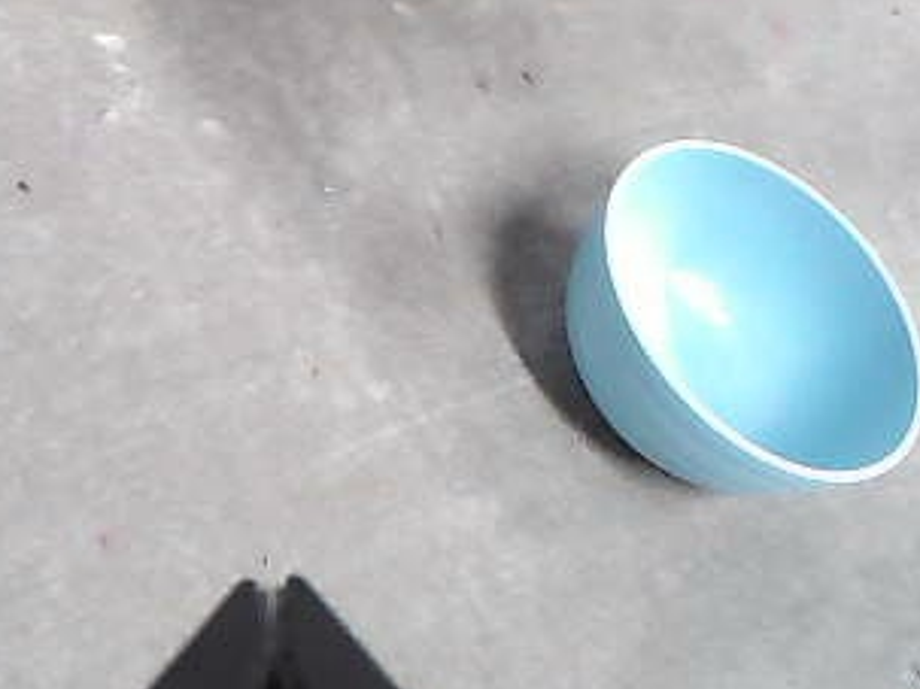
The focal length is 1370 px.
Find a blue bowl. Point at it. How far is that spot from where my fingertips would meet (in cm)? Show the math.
Where the fingertips would meet: at (286, 615), depth ≈ 12.3 cm
Blue bowl: at (754, 314), depth ≈ 49.1 cm
Forward = object depth - fingertip depth = 49.1 - 12.3 = 36.8 cm
Right of the fingertips ≈ 16.9 cm
Down from the fingertips ≈ -1.9 cm
Distance = sqrt(forward^2 + right^2 + down^2) = sqrt(36.8^2 + 16.9^2 + (-1.9)^2) = 40.5 cm
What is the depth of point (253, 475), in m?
0.393
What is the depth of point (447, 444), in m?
0.427
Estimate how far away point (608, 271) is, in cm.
41.9
